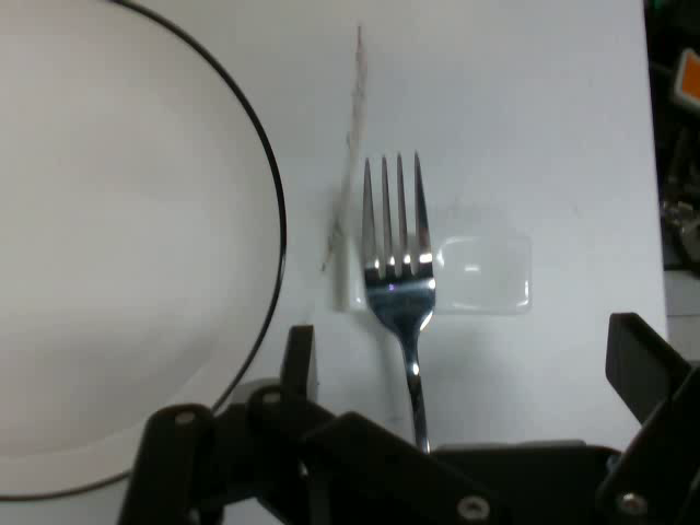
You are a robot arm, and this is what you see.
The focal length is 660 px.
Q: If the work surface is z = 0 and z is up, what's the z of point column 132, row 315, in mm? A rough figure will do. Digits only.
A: 0
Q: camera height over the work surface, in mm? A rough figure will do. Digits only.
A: 274
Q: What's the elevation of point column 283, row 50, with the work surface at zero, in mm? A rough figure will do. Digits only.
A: 0
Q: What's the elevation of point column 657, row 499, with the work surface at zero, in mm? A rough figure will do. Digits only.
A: 183
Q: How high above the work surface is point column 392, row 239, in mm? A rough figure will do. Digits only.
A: 18
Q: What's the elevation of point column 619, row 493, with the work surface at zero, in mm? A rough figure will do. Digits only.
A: 181
